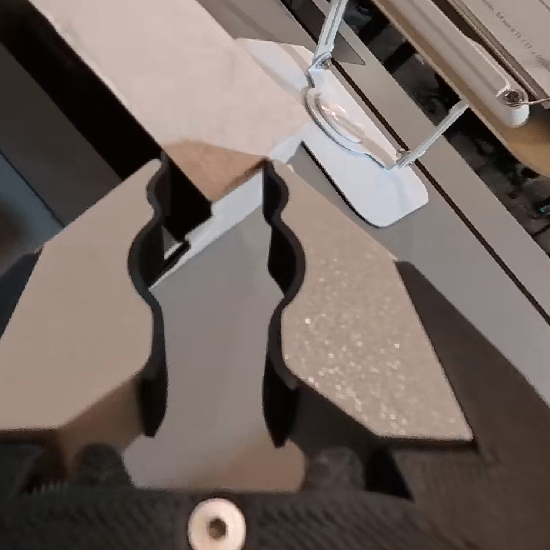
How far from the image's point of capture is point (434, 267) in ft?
1.448

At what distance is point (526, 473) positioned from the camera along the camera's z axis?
6.8 cm

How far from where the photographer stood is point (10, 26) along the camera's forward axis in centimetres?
16.7

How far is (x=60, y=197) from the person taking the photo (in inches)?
7.71

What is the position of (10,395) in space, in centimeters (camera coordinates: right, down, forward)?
(-3.8, 1.7, 6.7)

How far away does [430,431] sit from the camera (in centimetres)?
7.1

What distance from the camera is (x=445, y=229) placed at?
507mm

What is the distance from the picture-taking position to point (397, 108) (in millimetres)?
635

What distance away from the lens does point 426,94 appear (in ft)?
11.921

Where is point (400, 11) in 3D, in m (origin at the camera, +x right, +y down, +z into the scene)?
(0.088, -0.190, 0.325)

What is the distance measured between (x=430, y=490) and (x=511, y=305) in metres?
0.488

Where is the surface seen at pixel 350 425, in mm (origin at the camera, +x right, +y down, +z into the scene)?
(10, 19, 70)

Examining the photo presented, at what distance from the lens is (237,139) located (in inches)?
5.78
